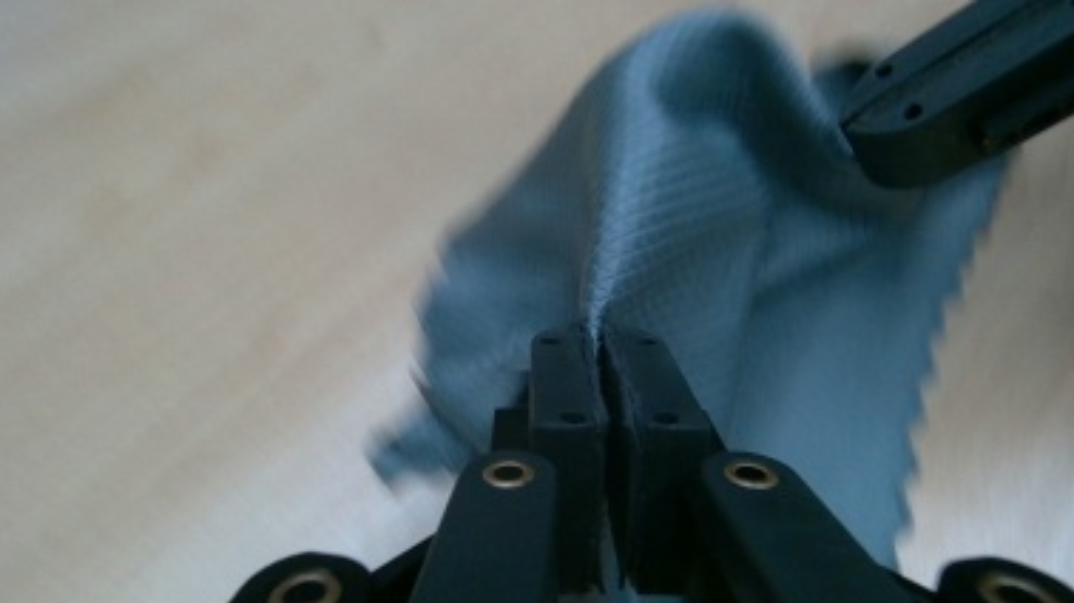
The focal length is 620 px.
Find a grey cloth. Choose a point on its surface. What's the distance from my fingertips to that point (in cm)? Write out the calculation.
Where the fingertips would meet: at (584, 382), depth: about 11.4 cm
Grey cloth: at (654, 226), depth: about 10.9 cm
Ahead = object depth - fingertip depth = 10.9 - 11.4 = -0.5 cm
Right of the fingertips: about 1.2 cm
Down from the fingertips: about -2.8 cm
Straight-line distance = sqrt(ahead^2 + right^2 + down^2) = sqrt((-0.5)^2 + 1.2^2 + (-2.8)^2) = 3.1 cm
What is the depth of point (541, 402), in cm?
8.4
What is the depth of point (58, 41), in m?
0.27
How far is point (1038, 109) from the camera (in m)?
0.11
